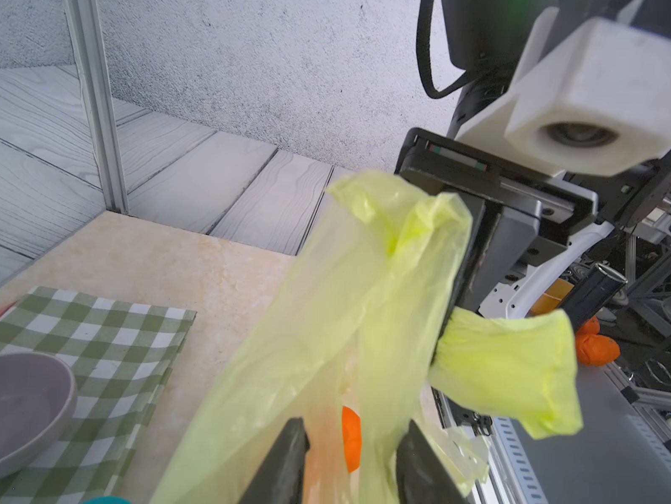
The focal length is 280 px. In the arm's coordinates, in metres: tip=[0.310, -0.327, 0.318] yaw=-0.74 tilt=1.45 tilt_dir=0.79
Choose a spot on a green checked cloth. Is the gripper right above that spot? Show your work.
Green checked cloth: pixel (117, 341)
Going straight down, the gripper lands at: (342, 426)
Offset right in the picture ≈ -0.246 m
Offset up in the picture ≈ 0.218 m
Picture right, in the arm's axes = (cos(yaw), sin(yaw)) = (cos(-0.74), sin(-0.74)) = (0.738, -0.674)
Picture up, in the arm's axes = (-sin(yaw), cos(yaw)) = (0.674, 0.738)
Move = offset right × picture right + offset up × picture up = -0.246 × (0.738, -0.674) + 0.218 × (0.674, 0.738) = (-0.035, 0.327) m
New position = tip + move = (0.310, -0.327) + (-0.035, 0.327) = (0.275, 0.000) m
Distance to move = √((-0.035)² + 0.327²) = 0.329 m
Lined up (within 0.02 m)? 0.329 ≥ 0.02, so no
